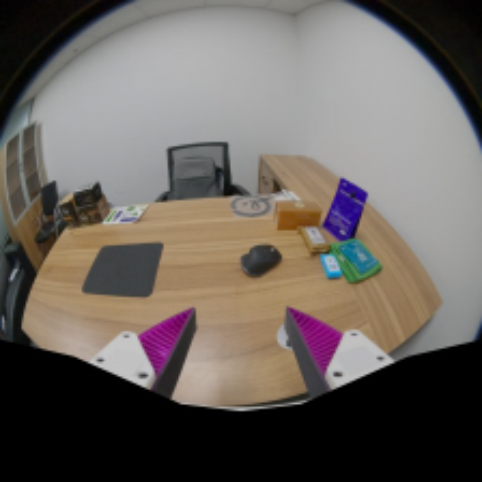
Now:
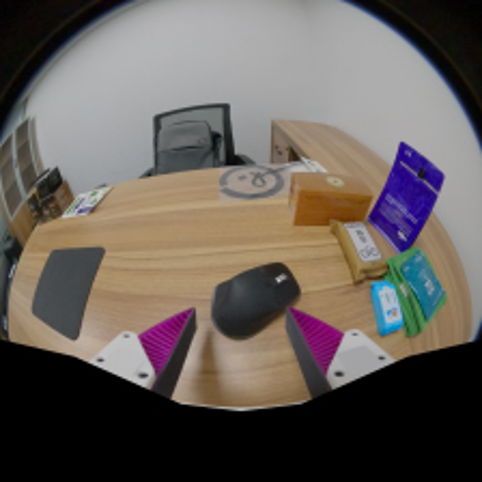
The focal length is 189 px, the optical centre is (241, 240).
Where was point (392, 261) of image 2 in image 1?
[334, 244]
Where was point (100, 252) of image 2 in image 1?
[159, 245]
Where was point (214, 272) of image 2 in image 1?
[238, 251]
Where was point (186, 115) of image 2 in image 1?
[193, 150]
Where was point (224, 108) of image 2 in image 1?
[224, 146]
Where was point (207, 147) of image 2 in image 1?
[212, 178]
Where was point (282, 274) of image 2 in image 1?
[273, 248]
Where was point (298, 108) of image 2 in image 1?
[281, 142]
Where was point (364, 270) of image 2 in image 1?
[314, 247]
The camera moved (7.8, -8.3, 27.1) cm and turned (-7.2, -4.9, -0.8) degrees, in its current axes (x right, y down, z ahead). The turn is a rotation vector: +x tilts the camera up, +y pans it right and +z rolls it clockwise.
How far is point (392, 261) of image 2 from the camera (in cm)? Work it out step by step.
Match in image 1: (334, 244)
Lens distortion: too large to triangulate
Depth by eye ~ 23.6 cm
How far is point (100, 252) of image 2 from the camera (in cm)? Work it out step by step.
Match in image 1: (159, 245)
Lens distortion: too large to triangulate
Depth by eye ~ 30.1 cm
